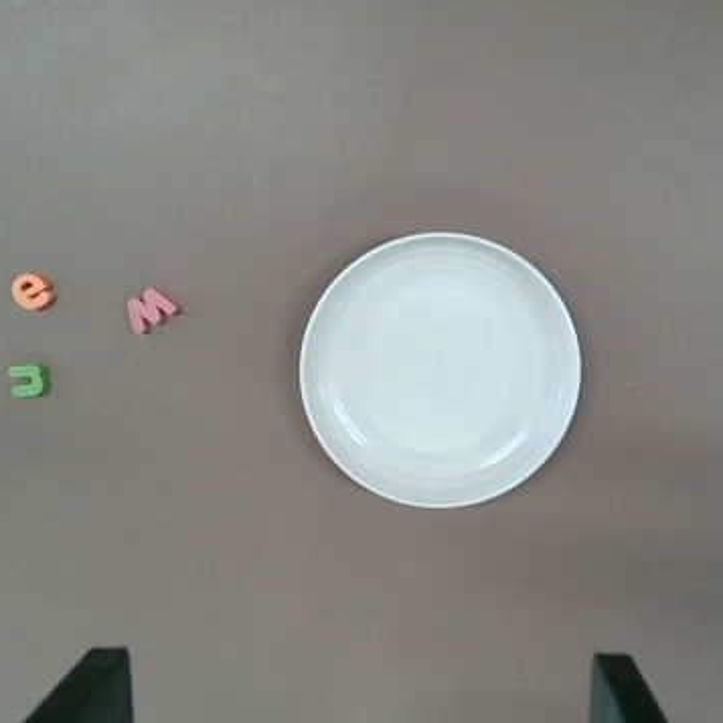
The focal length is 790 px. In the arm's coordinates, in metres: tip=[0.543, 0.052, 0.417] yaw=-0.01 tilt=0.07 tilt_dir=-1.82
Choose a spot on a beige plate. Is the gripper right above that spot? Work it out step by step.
Beige plate: at (442, 369)
Where the gripper would land: (408, 362)
Offset right in the picture ≈ 0.024 m
Offset up in the picture ≈ -0.006 m
Picture right, in the arm's axes = (cos(yaw), sin(yaw)) = (cos(-0.01), sin(-0.01)) = (1.000, -0.010)
Picture up, in the arm's axes = (-sin(yaw), cos(yaw)) = (0.010, 1.000)
Move = offset right × picture right + offset up × picture up = 0.024 × (1.000, -0.010) + (-0.006) × (0.010, 1.000) = (0.024, -0.006) m
New position = tip + move = (0.543, 0.052) + (0.024, -0.006) = (0.567, 0.046) m
Length of the move = √(0.024² + (-0.006)²) = 0.025 m
Lined up (within 0.02 m)? 0.025 ≥ 0.02, so no
